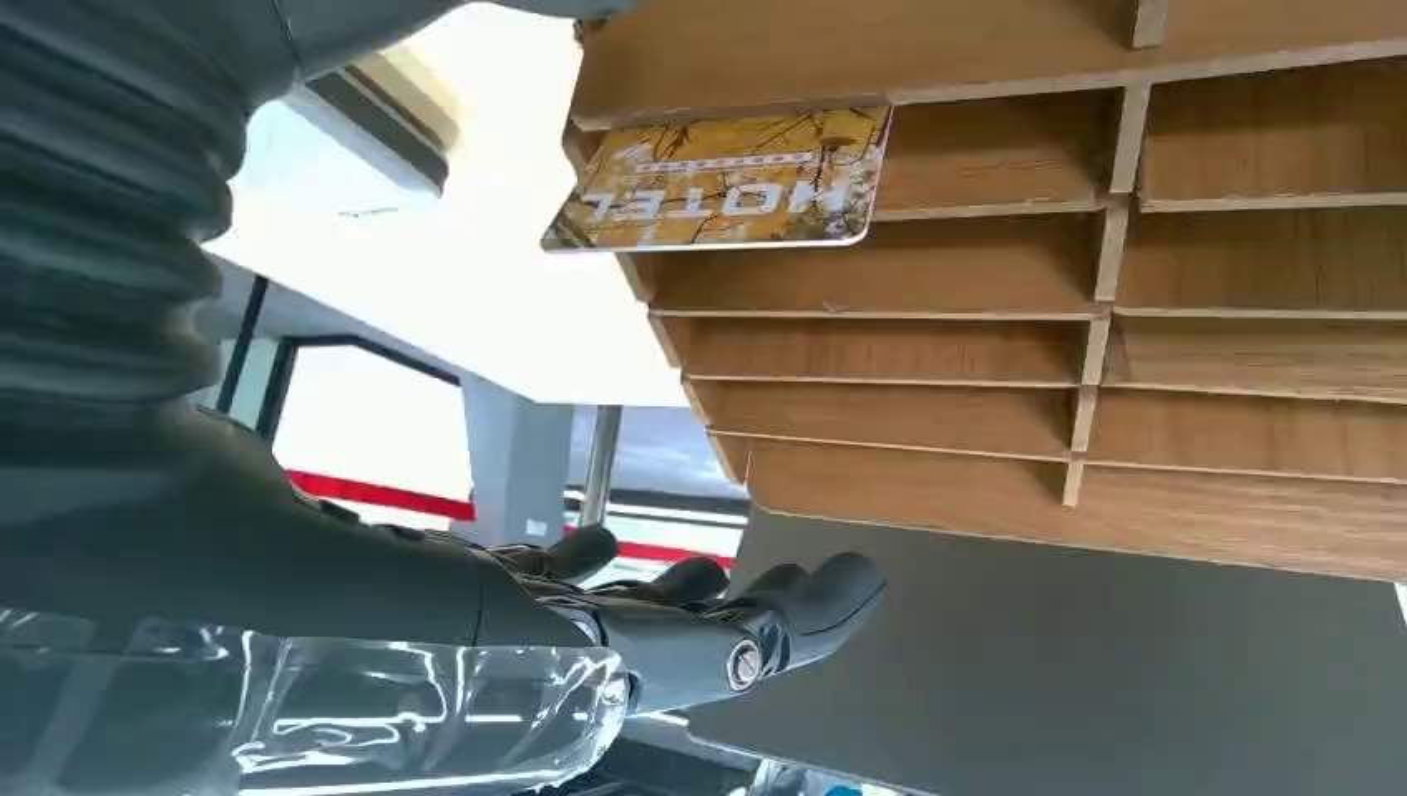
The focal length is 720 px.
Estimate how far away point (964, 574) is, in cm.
31.0
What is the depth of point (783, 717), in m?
0.299
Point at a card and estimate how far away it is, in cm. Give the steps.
Location: (722, 176)
Edges: (577, 184), (878, 175)
Size in the image = sqrt((878 - 577)**2 + (184 - 175)**2) = 301 px
Physical size ~ 5.3 cm
Depth = focal length * physical size / size in the image = 720 * 5.3 / 301 = 12.7 cm
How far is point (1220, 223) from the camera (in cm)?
14.1
